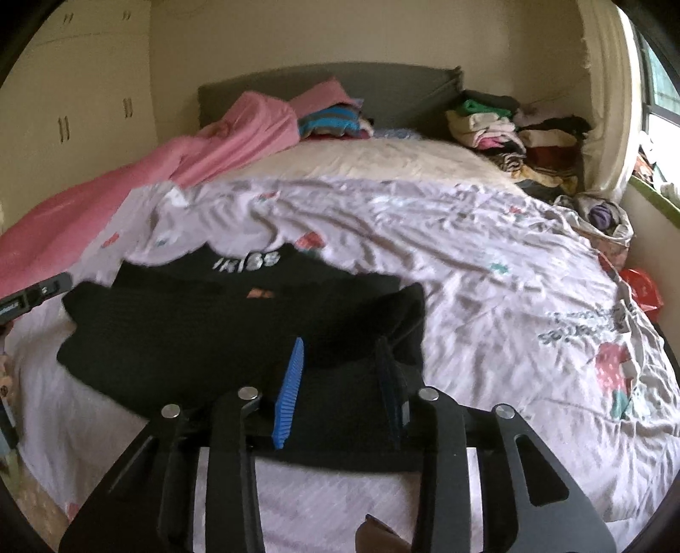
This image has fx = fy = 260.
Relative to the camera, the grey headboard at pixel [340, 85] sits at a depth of 152.4cm.
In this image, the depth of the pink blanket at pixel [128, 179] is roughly 57.1cm.
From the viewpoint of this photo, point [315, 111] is 138.7cm away.
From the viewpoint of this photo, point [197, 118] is 187.5cm away.
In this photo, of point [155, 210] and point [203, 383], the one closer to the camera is point [203, 383].
